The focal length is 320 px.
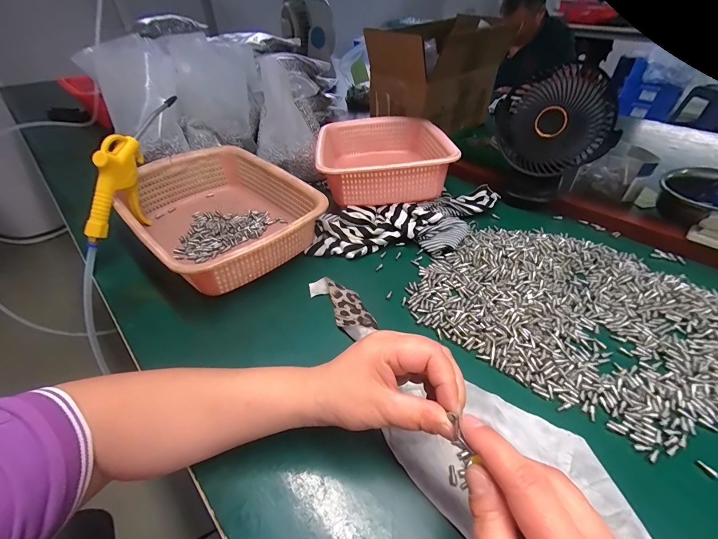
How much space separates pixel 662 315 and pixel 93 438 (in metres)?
0.568

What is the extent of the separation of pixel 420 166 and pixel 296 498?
41.0cm

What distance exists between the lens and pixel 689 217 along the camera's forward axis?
465 mm

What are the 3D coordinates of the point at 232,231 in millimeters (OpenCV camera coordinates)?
(-196, -59, 500)

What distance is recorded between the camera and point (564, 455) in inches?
10.56

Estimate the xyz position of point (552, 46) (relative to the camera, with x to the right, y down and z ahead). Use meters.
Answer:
(0.982, -1.136, 1.647)

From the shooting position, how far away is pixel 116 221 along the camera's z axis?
0.458 meters

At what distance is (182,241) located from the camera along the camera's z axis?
48.9 cm

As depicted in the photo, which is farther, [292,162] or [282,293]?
[292,162]

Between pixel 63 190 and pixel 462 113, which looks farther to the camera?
pixel 63 190

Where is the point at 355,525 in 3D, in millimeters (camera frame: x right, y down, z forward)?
(-2, 186, 235)

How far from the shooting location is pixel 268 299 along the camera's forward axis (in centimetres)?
41.9

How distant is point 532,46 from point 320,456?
2.069 metres

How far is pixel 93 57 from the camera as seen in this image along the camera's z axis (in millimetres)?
775

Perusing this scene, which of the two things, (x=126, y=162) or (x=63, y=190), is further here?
(x=63, y=190)

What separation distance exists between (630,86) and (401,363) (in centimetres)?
275.6

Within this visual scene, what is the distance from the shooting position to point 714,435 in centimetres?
27.9

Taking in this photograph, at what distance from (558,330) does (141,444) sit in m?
0.404

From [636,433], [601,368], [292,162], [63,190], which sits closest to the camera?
[636,433]

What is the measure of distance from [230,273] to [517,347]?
0.330 m

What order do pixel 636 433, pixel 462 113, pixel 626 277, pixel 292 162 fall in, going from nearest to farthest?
pixel 636 433 → pixel 626 277 → pixel 292 162 → pixel 462 113

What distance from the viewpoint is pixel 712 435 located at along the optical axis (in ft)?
0.917

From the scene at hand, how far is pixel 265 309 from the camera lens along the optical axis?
1.346ft
